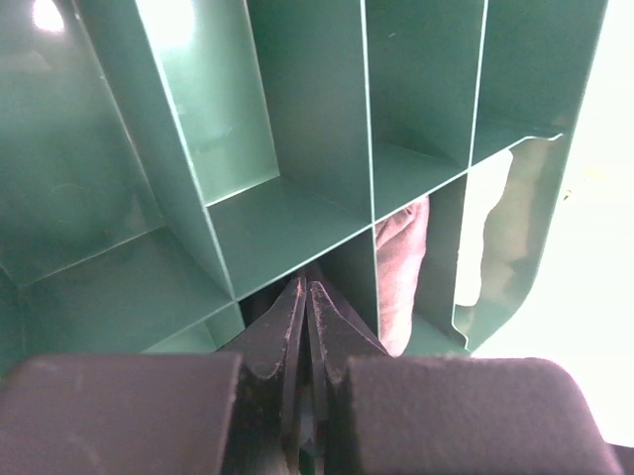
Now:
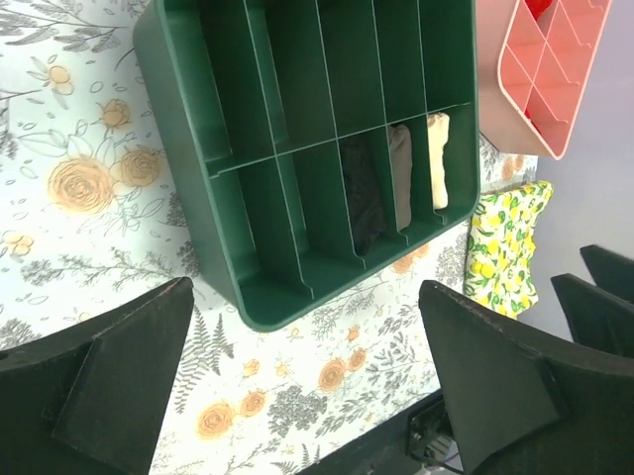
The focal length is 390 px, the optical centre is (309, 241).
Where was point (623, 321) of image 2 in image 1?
out of view
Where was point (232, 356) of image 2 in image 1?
out of view
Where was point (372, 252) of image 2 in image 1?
hidden
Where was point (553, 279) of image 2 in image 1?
out of view
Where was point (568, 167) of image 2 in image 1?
out of view
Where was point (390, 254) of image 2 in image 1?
hidden
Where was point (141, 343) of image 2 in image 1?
on the gripper
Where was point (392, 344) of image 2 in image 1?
hidden
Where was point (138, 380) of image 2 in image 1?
on the gripper
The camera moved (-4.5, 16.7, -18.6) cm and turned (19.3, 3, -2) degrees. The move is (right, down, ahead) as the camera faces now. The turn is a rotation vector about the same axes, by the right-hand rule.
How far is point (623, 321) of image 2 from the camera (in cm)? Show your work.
Match in image 1: out of view, so can't triangulate
Depth by eye ~ 24.7 cm
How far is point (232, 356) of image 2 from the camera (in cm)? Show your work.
Match in image 1: out of view, so can't triangulate
Depth by eye ~ 36.2 cm
